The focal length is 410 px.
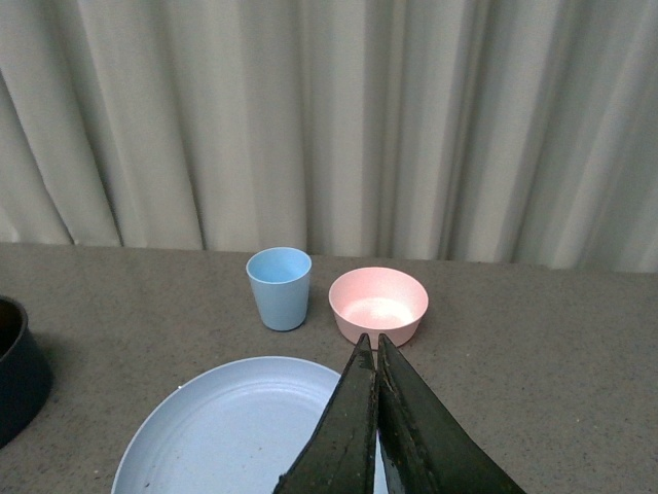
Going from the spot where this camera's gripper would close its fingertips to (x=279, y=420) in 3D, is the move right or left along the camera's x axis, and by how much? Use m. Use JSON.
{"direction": "left", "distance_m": 0.055}

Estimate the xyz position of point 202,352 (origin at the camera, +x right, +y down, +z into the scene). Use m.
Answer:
(-0.149, 0.118, 0.478)

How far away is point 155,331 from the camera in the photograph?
510 millimetres

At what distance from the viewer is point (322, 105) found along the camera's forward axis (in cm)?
56.6

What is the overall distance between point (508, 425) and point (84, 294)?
0.561 metres

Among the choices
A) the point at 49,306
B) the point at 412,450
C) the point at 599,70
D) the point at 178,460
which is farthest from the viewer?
the point at 49,306

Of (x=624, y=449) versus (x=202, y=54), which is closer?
(x=624, y=449)

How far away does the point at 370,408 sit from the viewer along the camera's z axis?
7.5 centimetres

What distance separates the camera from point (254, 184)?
1.981ft

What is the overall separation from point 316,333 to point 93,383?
0.252 m

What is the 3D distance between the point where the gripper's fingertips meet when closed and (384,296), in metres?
0.452

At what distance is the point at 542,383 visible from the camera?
43.3 cm

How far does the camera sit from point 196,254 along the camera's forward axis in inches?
25.93

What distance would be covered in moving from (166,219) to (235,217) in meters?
0.112

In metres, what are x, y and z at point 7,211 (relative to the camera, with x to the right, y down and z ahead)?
(-0.525, -0.066, 0.662)

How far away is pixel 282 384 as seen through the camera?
1.361 feet

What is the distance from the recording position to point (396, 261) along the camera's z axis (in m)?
0.651

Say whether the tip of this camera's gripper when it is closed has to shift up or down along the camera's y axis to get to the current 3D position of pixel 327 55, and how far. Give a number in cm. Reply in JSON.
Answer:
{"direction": "up", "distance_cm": 27.6}

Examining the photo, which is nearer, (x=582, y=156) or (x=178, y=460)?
(x=178, y=460)

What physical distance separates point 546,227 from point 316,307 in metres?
0.386

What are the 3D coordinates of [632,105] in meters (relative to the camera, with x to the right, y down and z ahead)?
(0.388, -0.187, 0.518)

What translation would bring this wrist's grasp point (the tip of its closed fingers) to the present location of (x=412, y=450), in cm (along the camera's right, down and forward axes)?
(0.6, 1.0, -3.4)

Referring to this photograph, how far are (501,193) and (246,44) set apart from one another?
40.3cm

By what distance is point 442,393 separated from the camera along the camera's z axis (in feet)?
1.390

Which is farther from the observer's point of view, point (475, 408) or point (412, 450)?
point (475, 408)

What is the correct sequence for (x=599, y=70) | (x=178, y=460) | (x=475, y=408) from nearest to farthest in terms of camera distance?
1. (x=178, y=460)
2. (x=475, y=408)
3. (x=599, y=70)

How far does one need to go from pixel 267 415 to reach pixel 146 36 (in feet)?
1.555
